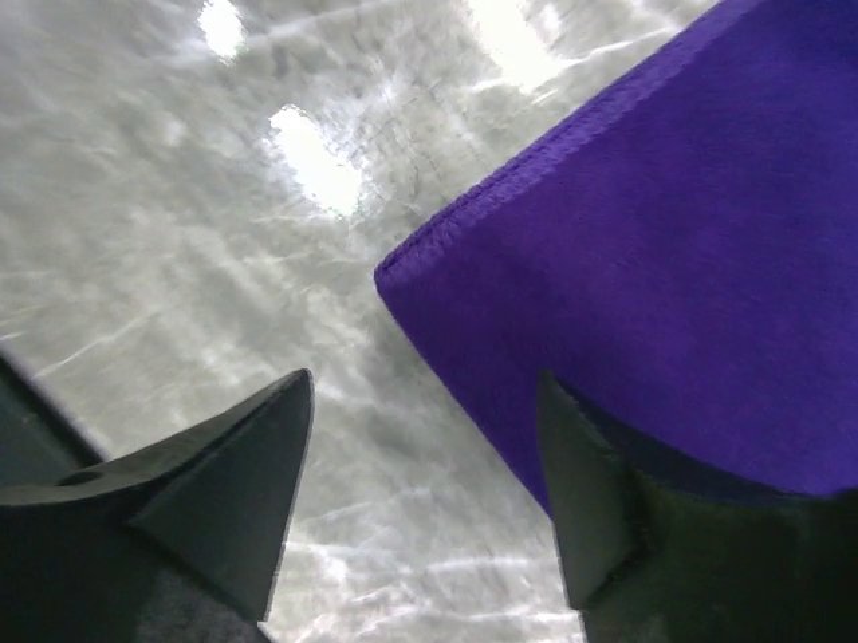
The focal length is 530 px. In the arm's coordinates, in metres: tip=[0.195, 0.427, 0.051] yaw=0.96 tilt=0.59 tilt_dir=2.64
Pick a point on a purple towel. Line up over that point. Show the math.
Purple towel: at (660, 255)
Going straight down, the gripper lands at: (429, 354)
Gap right in the image ≈ 0.070 m
Gap up in the image ≈ 0.034 m
Image right, in the arm's axes = (cos(yaw), sin(yaw)) = (cos(0.96), sin(0.96)) = (0.574, 0.819)
Image up, in the arm's axes = (-sin(yaw), cos(yaw)) = (-0.819, 0.574)
Move = gap right × image right + gap up × image up = 0.070 × (0.574, 0.819) + 0.034 × (-0.819, 0.574) = (0.012, 0.077) m
New position = tip + move = (0.195, 0.427) + (0.012, 0.077) = (0.207, 0.504) m
Length of the move = √(0.012² + 0.077²) = 0.078 m
Lined up to begin with (within 0.02 m)? 0.078 ≥ 0.02, so no
